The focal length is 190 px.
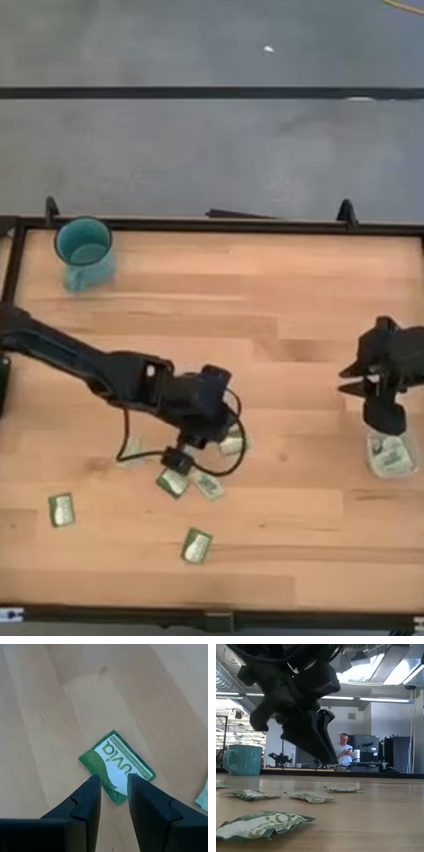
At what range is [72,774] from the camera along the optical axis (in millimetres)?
154

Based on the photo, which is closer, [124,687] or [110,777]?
[110,777]

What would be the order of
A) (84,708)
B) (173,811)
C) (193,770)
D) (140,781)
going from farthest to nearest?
(84,708), (193,770), (140,781), (173,811)

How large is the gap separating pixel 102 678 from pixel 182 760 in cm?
10.2

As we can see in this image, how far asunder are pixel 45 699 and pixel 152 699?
0.10 meters

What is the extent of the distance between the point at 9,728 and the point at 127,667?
0.13 m

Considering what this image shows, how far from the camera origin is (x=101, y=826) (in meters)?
0.14

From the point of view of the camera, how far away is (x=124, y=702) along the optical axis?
0.17 metres

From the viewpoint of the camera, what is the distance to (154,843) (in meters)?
0.07

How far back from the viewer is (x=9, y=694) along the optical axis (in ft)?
0.61

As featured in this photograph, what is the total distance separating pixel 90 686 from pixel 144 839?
142 mm

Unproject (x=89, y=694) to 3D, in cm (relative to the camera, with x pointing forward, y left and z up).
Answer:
(17.6, 1.4, 5.1)

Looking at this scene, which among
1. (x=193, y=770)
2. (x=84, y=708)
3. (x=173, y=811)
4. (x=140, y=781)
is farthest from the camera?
(x=84, y=708)

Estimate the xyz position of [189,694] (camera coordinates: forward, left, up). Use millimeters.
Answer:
(164, -73, 46)

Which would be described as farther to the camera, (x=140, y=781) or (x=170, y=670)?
(x=170, y=670)

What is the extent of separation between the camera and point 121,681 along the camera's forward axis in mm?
176

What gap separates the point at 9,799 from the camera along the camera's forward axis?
0.15 meters

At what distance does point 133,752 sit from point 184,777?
0.04m

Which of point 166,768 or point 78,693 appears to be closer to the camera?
point 166,768

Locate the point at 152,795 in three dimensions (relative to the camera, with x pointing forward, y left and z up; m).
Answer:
(0.078, -0.020, -0.019)

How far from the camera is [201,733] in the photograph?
0.501 feet

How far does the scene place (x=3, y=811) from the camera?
0.494ft
